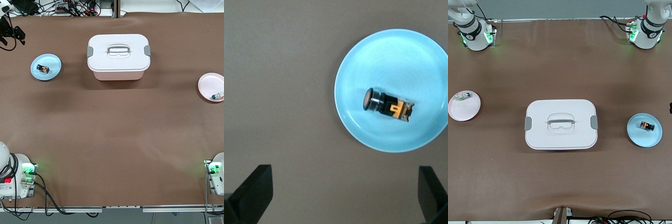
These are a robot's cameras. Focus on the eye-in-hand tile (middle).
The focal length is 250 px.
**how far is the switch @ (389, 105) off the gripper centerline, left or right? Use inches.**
right: 2.0 inches

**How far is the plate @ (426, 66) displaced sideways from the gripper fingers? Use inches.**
right: 4.3 inches

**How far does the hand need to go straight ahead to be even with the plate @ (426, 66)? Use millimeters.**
~227 millimeters

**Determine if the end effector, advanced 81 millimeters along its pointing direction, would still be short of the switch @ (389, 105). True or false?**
true

